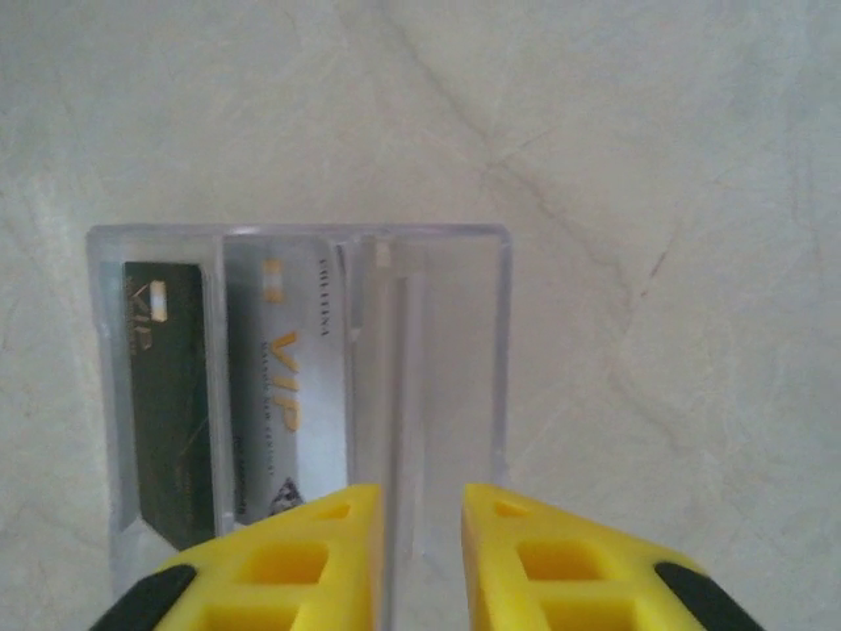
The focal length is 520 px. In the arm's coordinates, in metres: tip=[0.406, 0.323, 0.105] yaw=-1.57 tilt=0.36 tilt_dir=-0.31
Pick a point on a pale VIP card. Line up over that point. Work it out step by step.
Pale VIP card: pixel (287, 318)
Spot straight below the gripper: (392, 390)
Gap right in the picture ≈ -0.029 m
Gap up in the picture ≈ 0.030 m
Picture right, in the arm's axes = (cos(yaw), sin(yaw)) = (cos(-1.57), sin(-1.57)) = (0.001, -1.000)
Picture up, in the arm's axes = (-sin(yaw), cos(yaw)) = (1.000, 0.001)
Move = gap right · picture right + gap up · picture up = -0.029 · (0.001, -1.000) + 0.030 · (1.000, 0.001) = (0.030, 0.029) m
Target = tip + move = (0.406, 0.323) + (0.030, 0.029) = (0.436, 0.352) m
Distance to move = √(0.030² + 0.029²) = 0.042 m
Lined up before the move (within 0.02 m)? 0.042 ≥ 0.02, so no
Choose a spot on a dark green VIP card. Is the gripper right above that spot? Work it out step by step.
Dark green VIP card: pixel (164, 295)
Spot straight below the gripper: (392, 390)
Gap right in the picture ≈ -0.062 m
Gap up in the picture ≈ 0.036 m
Picture right, in the arm's axes = (cos(yaw), sin(yaw)) = (cos(-1.57), sin(-1.57)) = (0.001, -1.000)
Picture up, in the arm's axes = (-sin(yaw), cos(yaw)) = (1.000, 0.001)
Move = gap right · picture right + gap up · picture up = -0.062 · (0.001, -1.000) + 0.036 · (1.000, 0.001) = (0.036, 0.062) m
Target = tip + move = (0.406, 0.323) + (0.036, 0.062) = (0.442, 0.385) m
Distance to move = √(0.036² + 0.062²) = 0.072 m
Lined up (within 0.02 m)? 0.072 ≥ 0.02, so no
